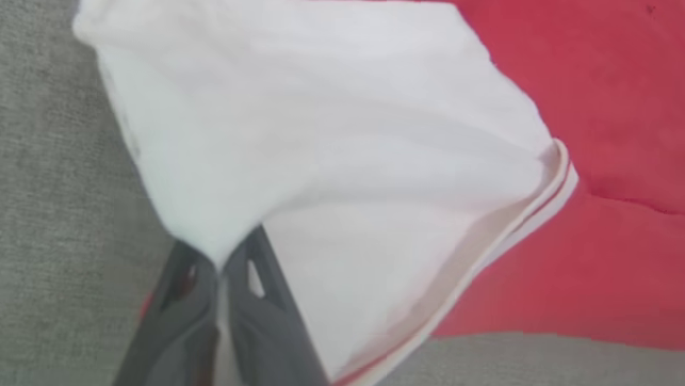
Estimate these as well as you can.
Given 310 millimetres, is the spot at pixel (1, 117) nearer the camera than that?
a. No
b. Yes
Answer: b
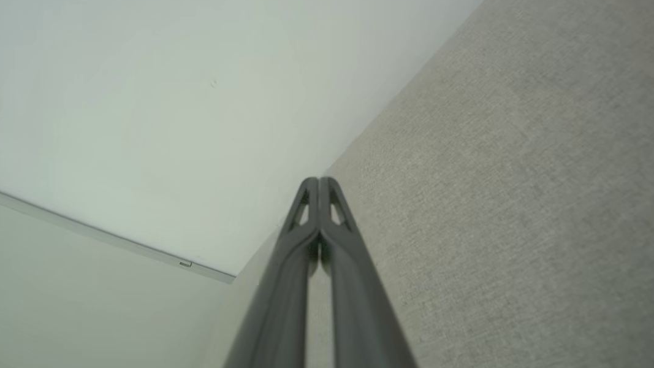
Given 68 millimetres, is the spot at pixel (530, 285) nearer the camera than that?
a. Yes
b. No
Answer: b
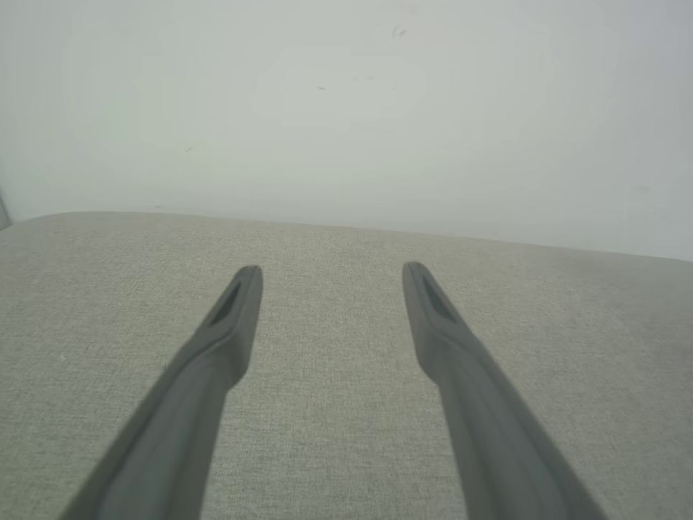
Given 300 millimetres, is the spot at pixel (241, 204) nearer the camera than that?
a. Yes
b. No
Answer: b
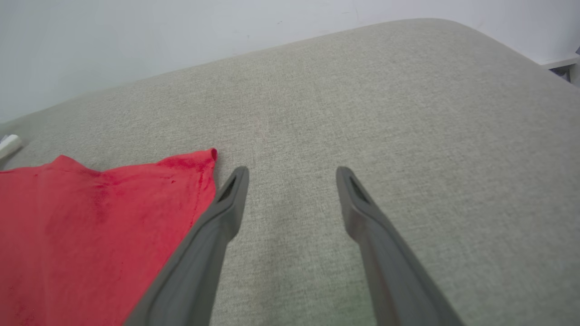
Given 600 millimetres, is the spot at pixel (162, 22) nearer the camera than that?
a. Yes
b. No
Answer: a
